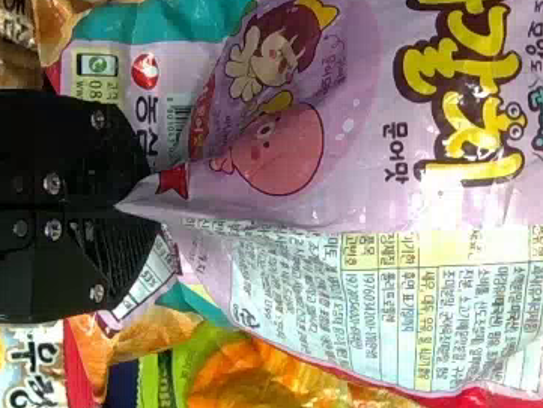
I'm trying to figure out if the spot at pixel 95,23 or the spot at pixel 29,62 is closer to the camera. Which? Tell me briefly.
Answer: Going with the spot at pixel 95,23.
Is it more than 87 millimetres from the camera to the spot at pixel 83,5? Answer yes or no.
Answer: Yes.
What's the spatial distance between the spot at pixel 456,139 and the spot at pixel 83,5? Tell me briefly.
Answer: Best guess: 142 millimetres.
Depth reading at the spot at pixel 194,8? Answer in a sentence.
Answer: It's roughly 201 millimetres from the lens.
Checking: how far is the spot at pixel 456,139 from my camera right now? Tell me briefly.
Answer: Roughly 125 millimetres from the viewpoint.
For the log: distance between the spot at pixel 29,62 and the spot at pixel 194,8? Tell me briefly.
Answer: Approximately 112 millimetres.
